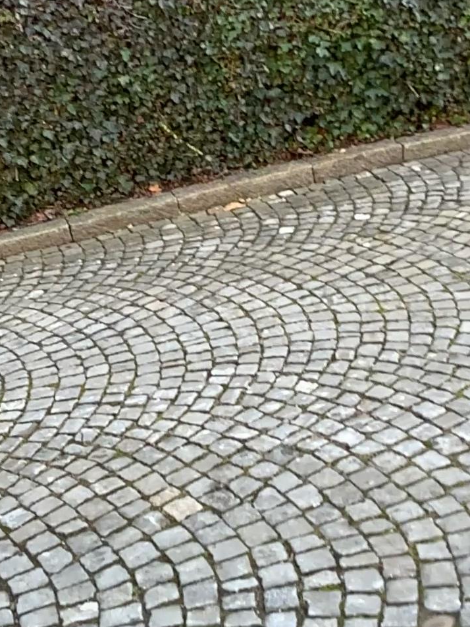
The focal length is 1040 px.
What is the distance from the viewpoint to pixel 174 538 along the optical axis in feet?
10.1

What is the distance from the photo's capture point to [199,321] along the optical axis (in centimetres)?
455

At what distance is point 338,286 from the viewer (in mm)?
4694

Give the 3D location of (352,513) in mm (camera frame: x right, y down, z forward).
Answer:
(339, 572, 3060)

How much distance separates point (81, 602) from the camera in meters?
2.83

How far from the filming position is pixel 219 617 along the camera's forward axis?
269cm

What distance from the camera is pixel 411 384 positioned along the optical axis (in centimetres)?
378

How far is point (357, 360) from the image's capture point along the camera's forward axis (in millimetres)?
4016

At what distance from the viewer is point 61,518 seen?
3.25 meters

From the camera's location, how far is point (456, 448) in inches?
131
